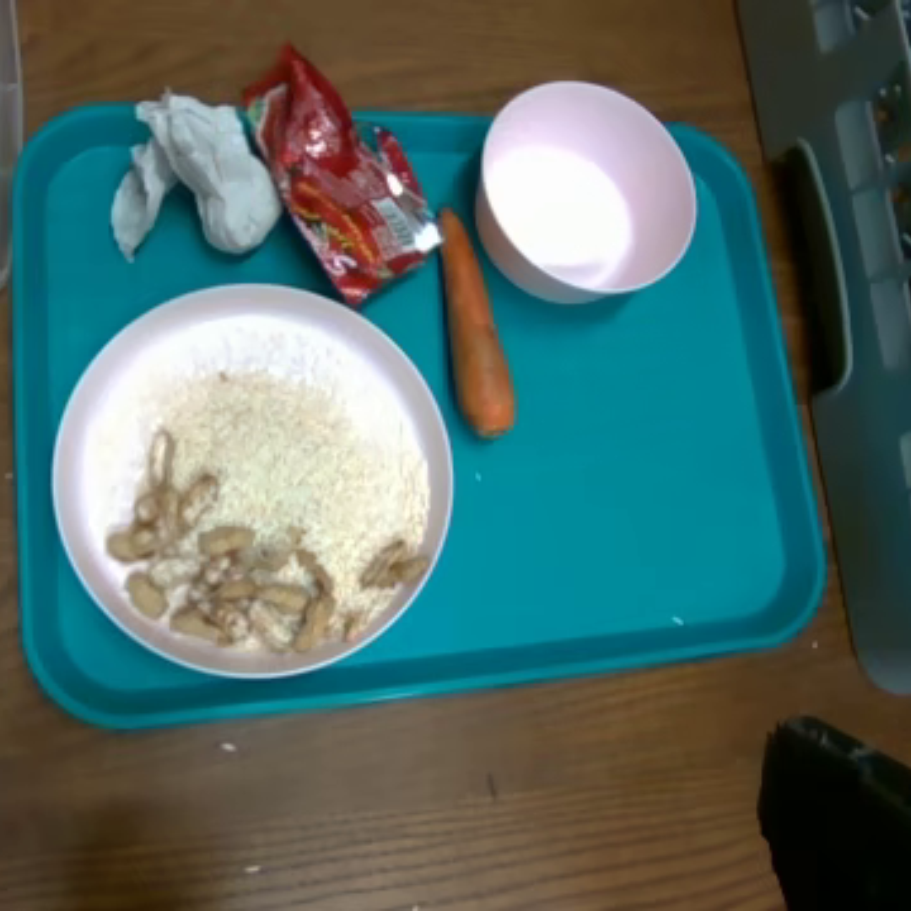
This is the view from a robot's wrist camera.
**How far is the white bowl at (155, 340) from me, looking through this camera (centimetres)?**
39.1 cm

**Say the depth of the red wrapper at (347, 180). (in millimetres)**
430 mm

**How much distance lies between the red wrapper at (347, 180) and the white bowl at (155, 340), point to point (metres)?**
0.133 m

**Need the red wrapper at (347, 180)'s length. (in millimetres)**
120 mm

